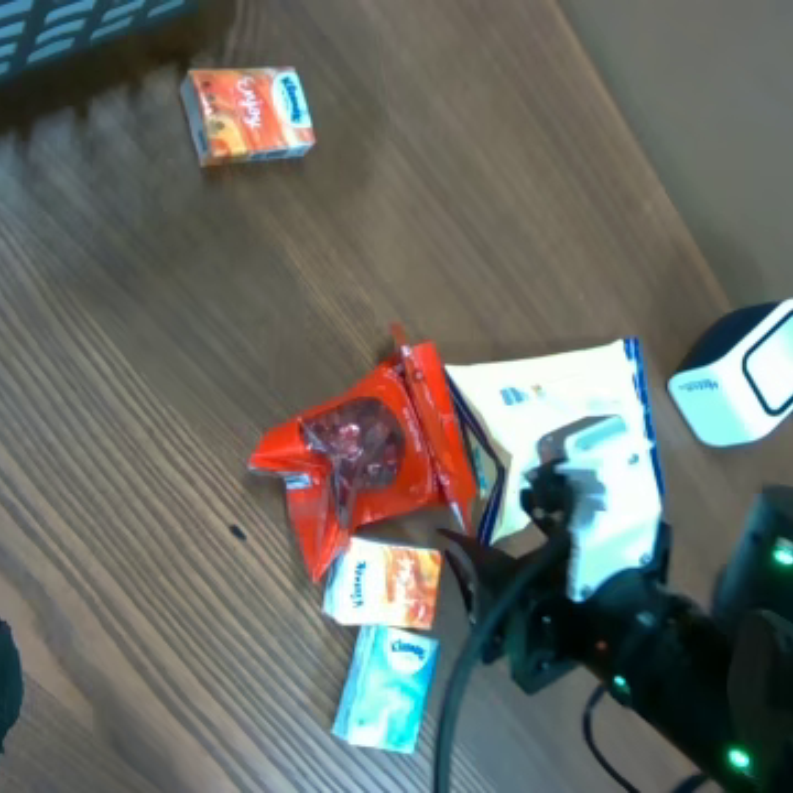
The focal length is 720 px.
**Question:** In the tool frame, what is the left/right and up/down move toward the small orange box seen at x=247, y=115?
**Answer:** left 3.1 inches, up 1.4 inches

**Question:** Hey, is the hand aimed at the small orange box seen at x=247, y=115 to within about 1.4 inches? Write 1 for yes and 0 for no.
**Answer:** 0

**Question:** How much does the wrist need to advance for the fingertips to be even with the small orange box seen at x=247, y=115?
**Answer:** roughly 15.6 inches

